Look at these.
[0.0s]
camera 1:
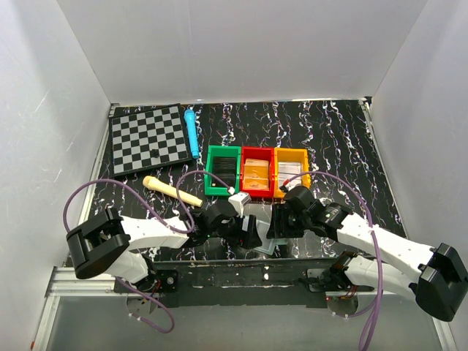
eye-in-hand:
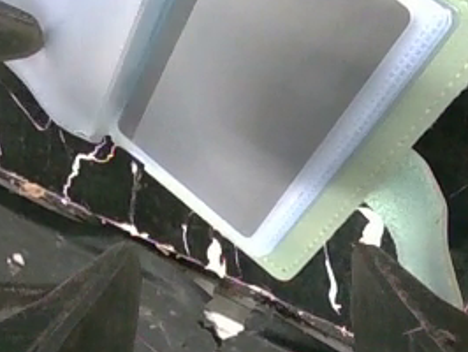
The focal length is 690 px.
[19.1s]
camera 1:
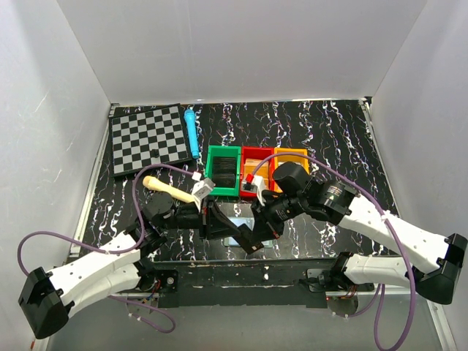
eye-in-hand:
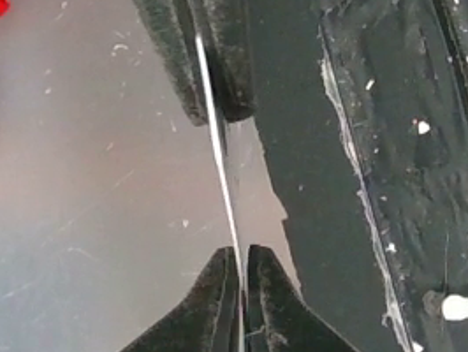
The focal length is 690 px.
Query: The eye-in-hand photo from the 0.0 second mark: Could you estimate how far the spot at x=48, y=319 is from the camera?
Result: 10.0 centimetres.
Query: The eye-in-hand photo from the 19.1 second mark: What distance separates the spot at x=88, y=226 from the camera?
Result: 49.6 centimetres.
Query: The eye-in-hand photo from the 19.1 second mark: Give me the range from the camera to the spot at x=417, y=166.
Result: 34.7 centimetres.
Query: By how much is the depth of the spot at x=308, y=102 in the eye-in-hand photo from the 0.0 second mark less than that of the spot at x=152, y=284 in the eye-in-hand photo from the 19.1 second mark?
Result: 28.3 centimetres.
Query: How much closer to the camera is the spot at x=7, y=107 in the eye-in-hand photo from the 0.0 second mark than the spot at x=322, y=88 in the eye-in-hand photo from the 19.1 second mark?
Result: 12.7 centimetres.
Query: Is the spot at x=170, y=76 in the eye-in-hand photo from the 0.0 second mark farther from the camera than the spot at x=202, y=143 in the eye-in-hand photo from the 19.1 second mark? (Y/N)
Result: N.
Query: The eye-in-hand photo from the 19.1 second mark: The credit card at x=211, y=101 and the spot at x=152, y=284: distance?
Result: 36.0 centimetres.
